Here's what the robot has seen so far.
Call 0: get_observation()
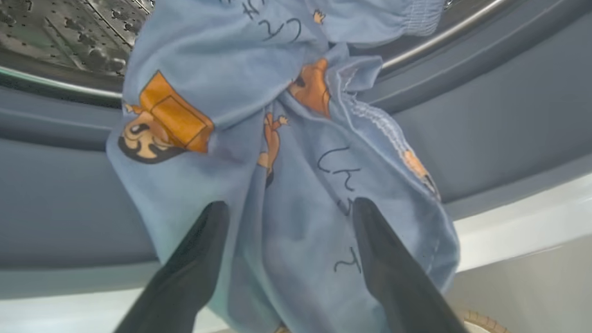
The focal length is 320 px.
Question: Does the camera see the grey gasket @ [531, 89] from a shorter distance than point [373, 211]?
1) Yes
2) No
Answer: 2)

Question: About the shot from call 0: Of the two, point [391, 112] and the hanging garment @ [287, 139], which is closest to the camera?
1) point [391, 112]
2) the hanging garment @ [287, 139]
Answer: 2)

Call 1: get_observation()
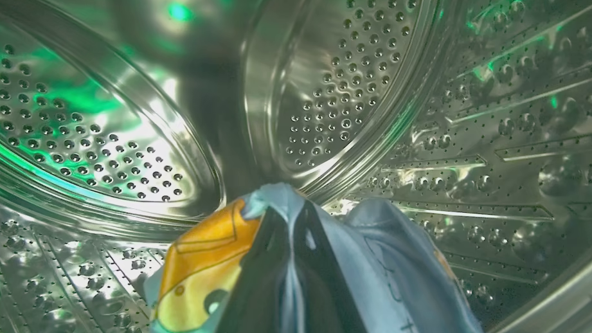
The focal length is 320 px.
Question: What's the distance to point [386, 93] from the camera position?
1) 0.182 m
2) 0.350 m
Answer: 2)

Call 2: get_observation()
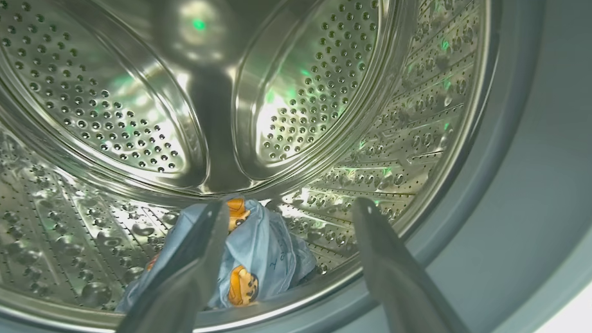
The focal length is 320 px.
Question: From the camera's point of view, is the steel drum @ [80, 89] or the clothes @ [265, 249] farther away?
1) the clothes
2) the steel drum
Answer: 2)

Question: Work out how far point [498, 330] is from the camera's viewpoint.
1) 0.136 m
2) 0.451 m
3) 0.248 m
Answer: 1)

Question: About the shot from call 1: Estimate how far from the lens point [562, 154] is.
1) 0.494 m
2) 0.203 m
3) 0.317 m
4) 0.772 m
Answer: 2)

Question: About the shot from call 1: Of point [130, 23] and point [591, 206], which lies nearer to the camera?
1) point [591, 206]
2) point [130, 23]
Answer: 1)

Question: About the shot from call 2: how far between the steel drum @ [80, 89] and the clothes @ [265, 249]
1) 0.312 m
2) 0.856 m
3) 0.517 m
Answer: 1)

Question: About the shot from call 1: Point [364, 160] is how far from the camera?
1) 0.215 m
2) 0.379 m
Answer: 2)

